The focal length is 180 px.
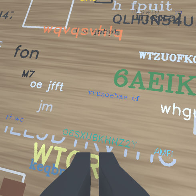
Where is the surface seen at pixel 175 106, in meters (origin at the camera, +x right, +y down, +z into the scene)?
(0.058, 0.006, 0.139)

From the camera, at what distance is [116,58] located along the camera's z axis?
159mm

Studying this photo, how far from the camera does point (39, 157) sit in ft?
0.469

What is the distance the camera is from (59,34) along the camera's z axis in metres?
0.177

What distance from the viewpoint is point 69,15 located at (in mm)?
182

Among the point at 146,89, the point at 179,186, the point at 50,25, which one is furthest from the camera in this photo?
the point at 50,25

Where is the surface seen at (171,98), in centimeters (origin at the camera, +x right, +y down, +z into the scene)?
(5.5, 0.0, 14.2)

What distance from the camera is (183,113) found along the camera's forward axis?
137mm

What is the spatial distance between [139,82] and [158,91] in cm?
1.7

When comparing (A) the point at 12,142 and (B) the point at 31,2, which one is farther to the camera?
(B) the point at 31,2

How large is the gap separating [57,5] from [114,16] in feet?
0.206

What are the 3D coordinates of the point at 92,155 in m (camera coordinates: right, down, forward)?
(-0.004, 0.043, 0.138)

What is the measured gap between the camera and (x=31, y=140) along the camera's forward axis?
0.149 metres

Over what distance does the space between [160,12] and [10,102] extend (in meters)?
0.157

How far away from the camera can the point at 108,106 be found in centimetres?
14.7

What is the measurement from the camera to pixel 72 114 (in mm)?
150

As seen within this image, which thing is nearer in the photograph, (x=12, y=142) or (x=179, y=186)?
(x=179, y=186)

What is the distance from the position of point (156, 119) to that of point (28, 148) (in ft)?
0.337

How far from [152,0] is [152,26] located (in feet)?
0.095

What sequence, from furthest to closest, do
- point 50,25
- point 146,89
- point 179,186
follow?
point 50,25 > point 146,89 > point 179,186

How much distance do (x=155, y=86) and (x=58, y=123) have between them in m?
0.084

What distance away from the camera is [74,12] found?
0.599ft
